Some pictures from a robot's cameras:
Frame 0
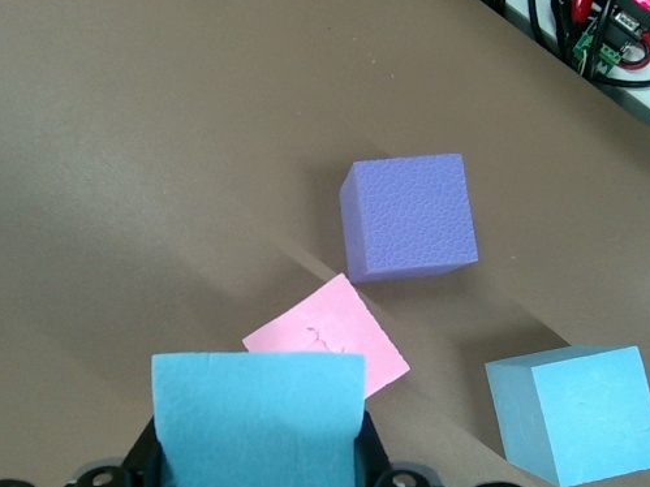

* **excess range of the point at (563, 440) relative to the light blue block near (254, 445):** 128 mm.
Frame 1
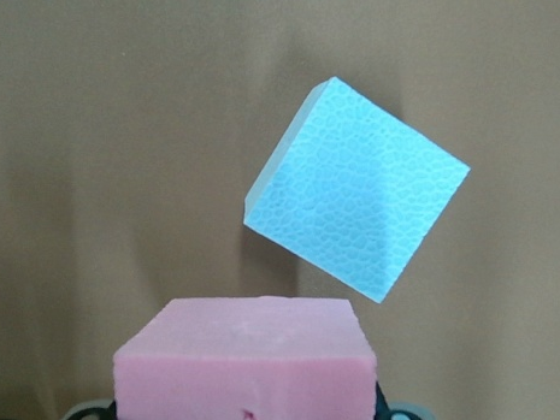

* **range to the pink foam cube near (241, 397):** 108 mm.
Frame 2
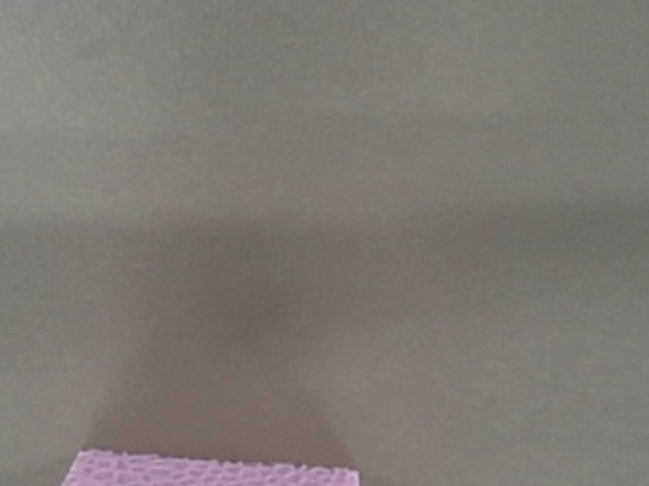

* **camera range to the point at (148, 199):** 162 mm.
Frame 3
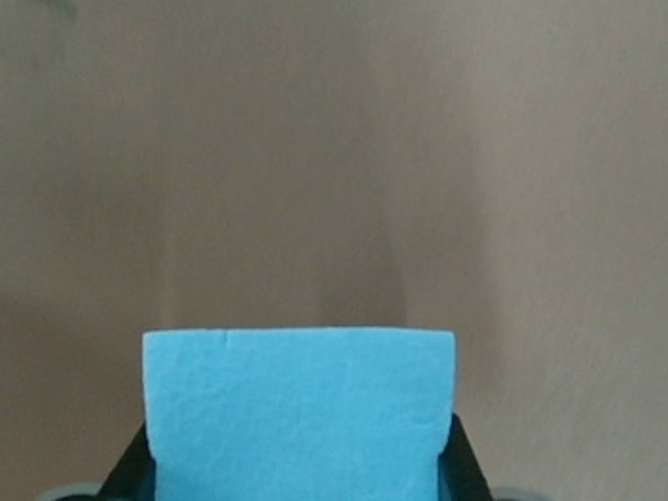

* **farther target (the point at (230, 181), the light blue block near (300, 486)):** The point at (230, 181).
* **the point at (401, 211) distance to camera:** 215 mm.
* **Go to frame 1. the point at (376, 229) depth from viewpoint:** 168 mm.
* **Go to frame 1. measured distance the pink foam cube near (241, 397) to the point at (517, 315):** 192 mm.
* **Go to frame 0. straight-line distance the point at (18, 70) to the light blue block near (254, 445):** 318 mm.
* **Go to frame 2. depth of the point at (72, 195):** 161 mm.
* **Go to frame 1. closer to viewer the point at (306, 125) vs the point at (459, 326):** The point at (306, 125).
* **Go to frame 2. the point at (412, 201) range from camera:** 163 mm.
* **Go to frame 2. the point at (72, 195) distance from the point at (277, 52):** 48 mm.
